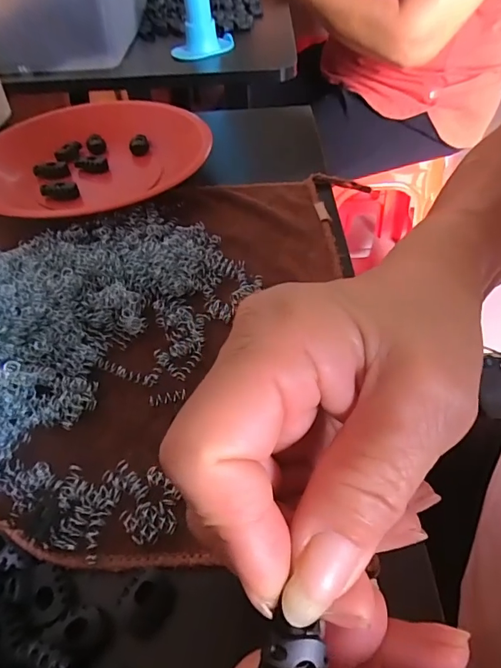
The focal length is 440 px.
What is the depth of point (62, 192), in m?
0.346
